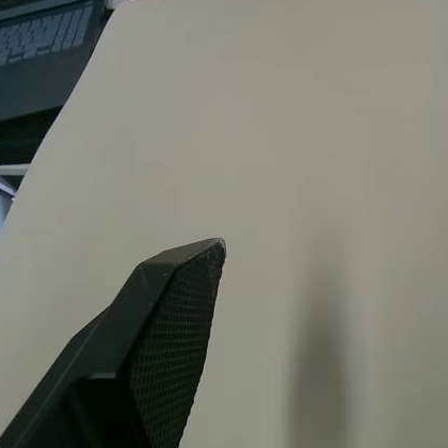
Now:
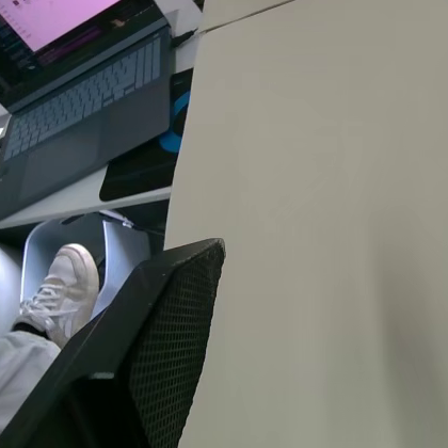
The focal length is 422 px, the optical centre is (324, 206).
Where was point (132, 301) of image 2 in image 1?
on the gripper
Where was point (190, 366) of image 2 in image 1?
on the gripper
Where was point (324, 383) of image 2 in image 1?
hidden
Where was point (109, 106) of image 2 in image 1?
[15, 63]
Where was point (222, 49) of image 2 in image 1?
[141, 22]
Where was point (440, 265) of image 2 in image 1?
[307, 287]
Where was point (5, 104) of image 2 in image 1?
out of view
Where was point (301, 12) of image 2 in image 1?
[234, 3]
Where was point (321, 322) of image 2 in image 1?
hidden
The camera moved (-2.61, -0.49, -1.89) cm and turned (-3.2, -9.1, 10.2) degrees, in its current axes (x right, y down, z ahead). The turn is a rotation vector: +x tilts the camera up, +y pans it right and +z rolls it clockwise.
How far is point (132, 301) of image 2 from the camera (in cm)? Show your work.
Same point in image 1: it moves with the camera, so can't triangulate
Depth by eye ~ 6.6 cm
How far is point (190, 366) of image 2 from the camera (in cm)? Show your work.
Same point in image 1: it moves with the camera, so can't triangulate
Depth by eye ~ 7.7 cm
